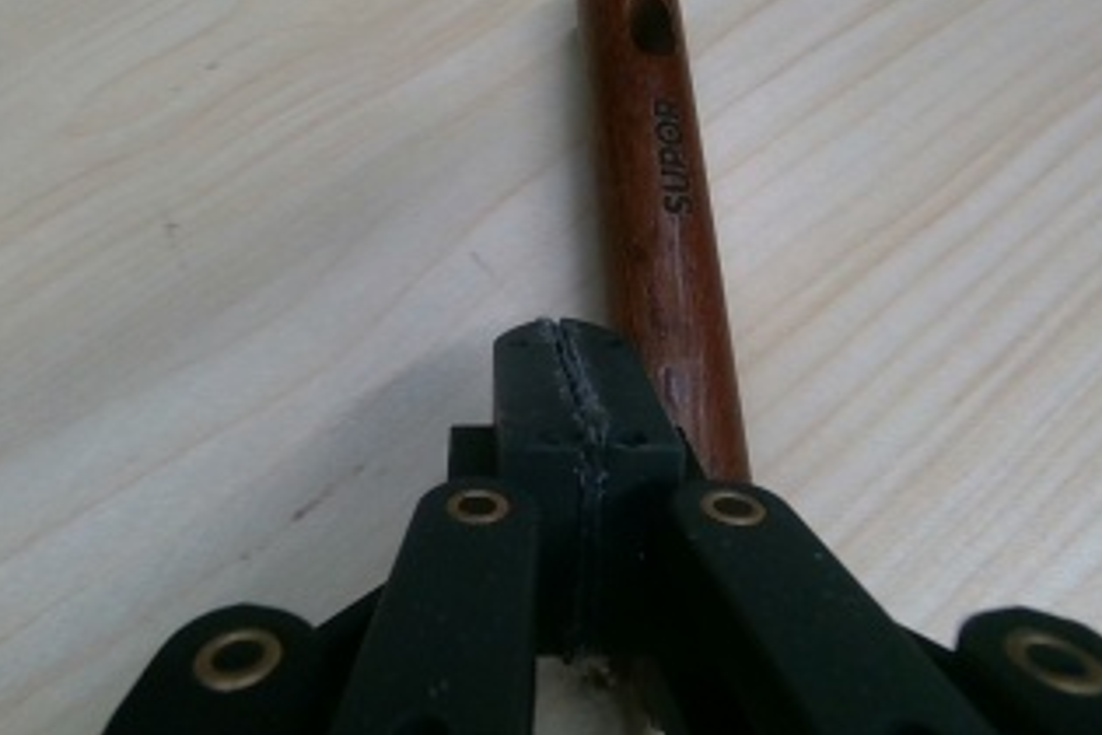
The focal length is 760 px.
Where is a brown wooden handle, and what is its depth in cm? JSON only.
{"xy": [666, 302], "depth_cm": 9.7}
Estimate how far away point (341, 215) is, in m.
0.128
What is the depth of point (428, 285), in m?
0.124
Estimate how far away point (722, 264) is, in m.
0.129
